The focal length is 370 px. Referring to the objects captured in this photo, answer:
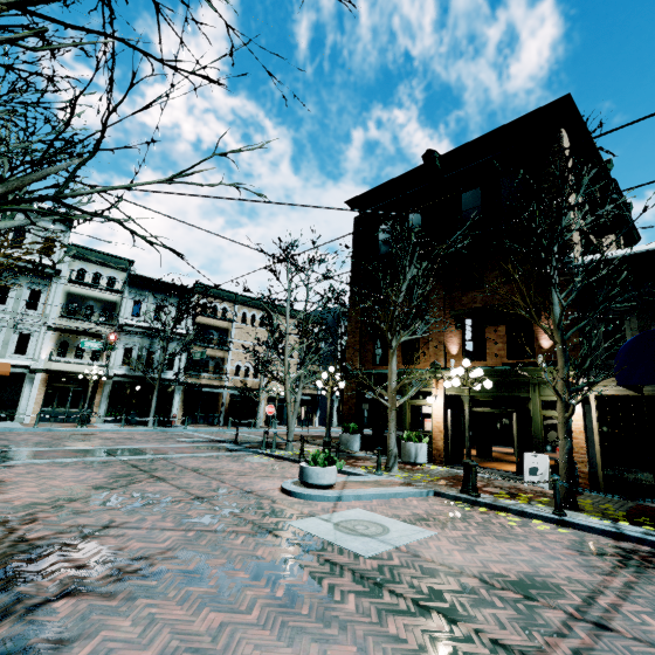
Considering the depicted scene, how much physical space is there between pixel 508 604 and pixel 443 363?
1162cm

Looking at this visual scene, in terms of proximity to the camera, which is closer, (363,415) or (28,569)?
(28,569)

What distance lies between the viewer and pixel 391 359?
13.7 meters

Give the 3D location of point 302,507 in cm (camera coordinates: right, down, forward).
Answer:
(-54, 403, 860)

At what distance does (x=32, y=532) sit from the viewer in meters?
6.23

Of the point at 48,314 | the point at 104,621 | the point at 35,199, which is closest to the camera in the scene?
the point at 35,199

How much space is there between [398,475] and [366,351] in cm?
782

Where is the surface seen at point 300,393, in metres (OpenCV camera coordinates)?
(-1.27, 3.16, 18.18)

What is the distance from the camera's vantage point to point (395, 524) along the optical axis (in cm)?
759

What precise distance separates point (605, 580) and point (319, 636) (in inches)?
177

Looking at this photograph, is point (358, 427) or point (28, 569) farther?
point (358, 427)

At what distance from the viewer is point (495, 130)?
1541 centimetres

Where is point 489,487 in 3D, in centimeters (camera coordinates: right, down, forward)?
(503, 492, 1157)

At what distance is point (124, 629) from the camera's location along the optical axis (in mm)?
3809

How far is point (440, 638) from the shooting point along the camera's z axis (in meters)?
3.90

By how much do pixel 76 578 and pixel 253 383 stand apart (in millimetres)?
31289

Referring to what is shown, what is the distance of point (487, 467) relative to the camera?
1499 cm

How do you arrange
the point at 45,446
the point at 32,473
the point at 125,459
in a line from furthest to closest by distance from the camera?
the point at 45,446 → the point at 125,459 → the point at 32,473

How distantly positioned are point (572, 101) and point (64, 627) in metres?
19.2

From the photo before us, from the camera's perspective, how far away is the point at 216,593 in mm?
4581

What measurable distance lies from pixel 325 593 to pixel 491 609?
6.50 feet

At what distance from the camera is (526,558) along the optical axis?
6.17 m

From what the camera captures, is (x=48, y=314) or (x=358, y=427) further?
(x=48, y=314)
